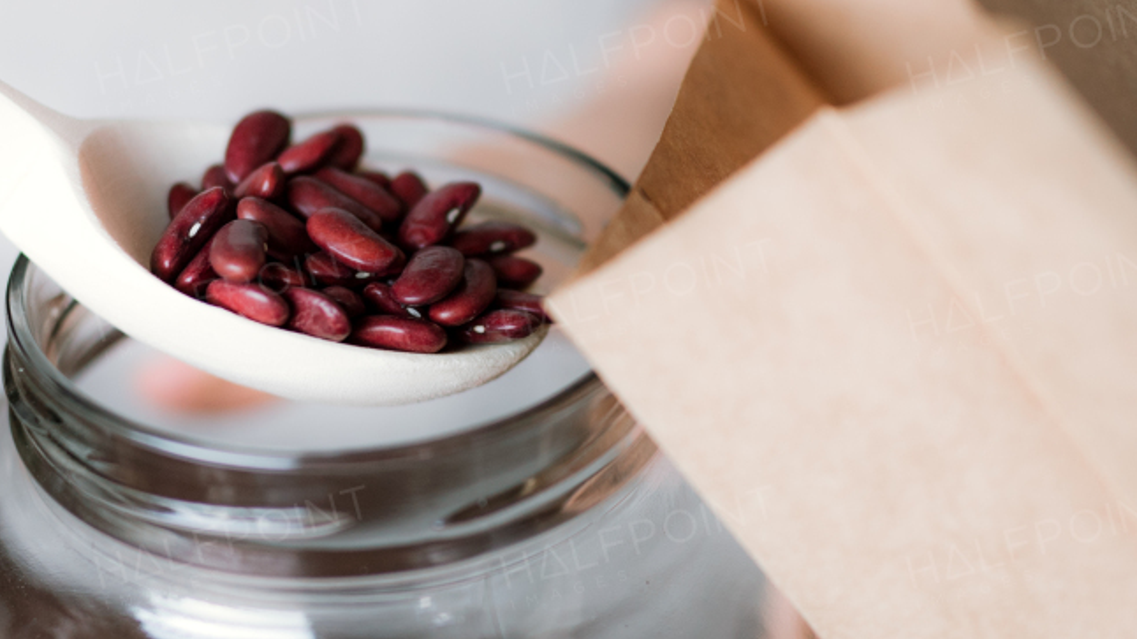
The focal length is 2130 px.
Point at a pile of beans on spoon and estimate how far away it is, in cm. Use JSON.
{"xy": [344, 243], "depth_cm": 35.6}
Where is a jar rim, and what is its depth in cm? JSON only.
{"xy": [303, 481], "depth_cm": 32.4}
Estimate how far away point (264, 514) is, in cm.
32.9
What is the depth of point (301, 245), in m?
0.360
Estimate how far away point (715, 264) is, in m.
0.261
